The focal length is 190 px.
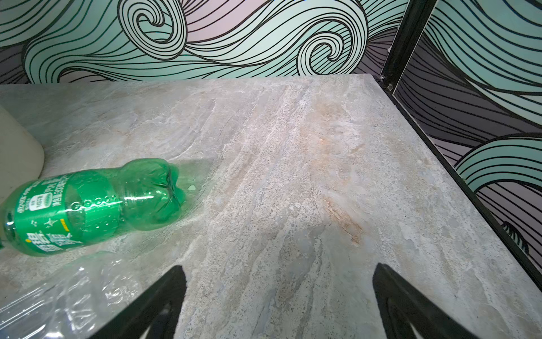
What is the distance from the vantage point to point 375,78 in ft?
1.380

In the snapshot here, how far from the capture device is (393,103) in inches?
13.40

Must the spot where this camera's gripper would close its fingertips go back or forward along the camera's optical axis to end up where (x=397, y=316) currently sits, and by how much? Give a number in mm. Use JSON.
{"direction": "back", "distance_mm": 17}

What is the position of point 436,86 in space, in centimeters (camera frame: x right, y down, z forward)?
(27.0, -12.9, 32.7)

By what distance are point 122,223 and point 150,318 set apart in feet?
0.388

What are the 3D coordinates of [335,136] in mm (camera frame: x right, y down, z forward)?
(83, -41, 279)

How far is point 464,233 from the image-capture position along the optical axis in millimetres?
191

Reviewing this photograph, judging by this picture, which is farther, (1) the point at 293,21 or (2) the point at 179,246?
(1) the point at 293,21

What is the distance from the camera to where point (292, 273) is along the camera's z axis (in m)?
0.167

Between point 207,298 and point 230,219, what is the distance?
0.216ft

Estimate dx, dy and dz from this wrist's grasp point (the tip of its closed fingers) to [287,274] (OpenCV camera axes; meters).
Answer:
(0.008, 0.037, 0.072)

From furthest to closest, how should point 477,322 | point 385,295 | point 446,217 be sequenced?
point 446,217, point 477,322, point 385,295

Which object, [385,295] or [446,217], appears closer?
[385,295]

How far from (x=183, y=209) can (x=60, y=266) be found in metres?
0.105

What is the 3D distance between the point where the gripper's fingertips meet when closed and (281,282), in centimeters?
8.0

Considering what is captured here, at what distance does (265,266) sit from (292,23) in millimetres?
391

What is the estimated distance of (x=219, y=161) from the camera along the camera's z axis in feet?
0.808

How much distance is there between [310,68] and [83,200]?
1.368 ft

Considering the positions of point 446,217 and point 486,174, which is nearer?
point 446,217

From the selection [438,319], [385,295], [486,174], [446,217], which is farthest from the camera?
[486,174]

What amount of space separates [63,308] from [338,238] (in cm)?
23.3

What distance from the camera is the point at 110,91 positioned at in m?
0.347

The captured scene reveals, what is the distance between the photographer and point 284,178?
0.758 feet

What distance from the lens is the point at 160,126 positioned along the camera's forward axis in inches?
11.38

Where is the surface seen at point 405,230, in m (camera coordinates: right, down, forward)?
(0.127, 0.060, 0.193)

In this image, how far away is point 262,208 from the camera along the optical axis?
205 millimetres

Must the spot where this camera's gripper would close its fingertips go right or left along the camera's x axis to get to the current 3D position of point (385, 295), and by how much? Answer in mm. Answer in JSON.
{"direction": "right", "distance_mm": 47}
